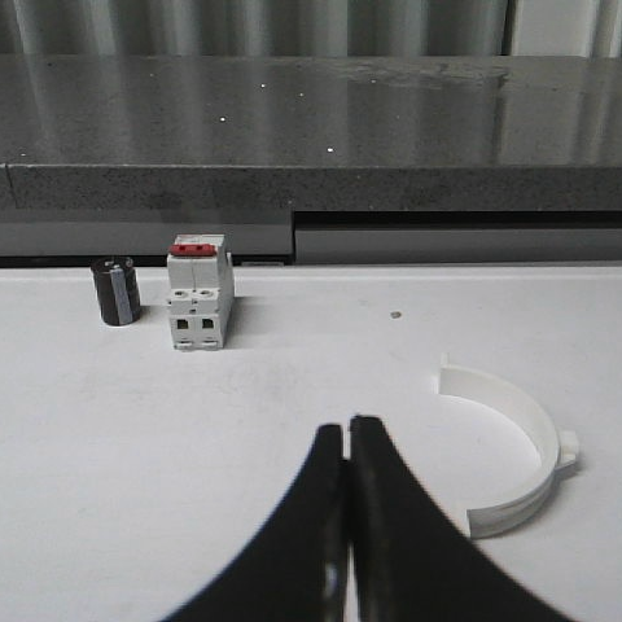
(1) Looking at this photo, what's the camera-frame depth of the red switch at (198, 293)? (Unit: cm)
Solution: 44.5 centimetres
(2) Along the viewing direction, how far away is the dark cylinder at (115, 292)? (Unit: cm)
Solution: 48.1 centimetres
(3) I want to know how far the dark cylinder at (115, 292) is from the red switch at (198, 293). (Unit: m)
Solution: 0.079 metres
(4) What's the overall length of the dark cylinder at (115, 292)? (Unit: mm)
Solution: 53 millimetres
